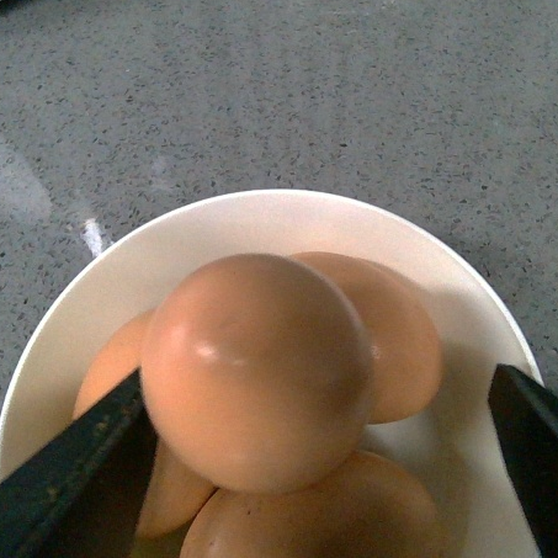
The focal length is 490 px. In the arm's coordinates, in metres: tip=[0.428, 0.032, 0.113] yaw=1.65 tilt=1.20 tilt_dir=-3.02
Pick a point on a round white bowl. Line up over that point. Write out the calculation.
Round white bowl: at (447, 444)
Spot straight below the gripper: (319, 378)
Offset right in the picture ~ 0.033 m
Offset up in the picture ~ -0.002 m
Picture right, in the arm's axes = (cos(yaw), sin(yaw)) = (cos(1.65), sin(1.65)) = (-0.079, 0.997)
Picture up, in the arm's axes = (-sin(yaw), cos(yaw)) = (-0.997, -0.079)
Move = offset right * picture right + offset up * picture up = 0.033 * (-0.079, 0.997) + (-0.002) * (-0.997, -0.079) = (-0.001, 0.033) m
Goal = tip + move = (0.428, 0.032) + (-0.001, 0.033) = (0.427, 0.065) m
Distance to move = sqrt((-0.001)**2 + 0.033**2) = 0.033 m
Lined up before the move (within 0.02 m)? 0.033 >= 0.02, so no
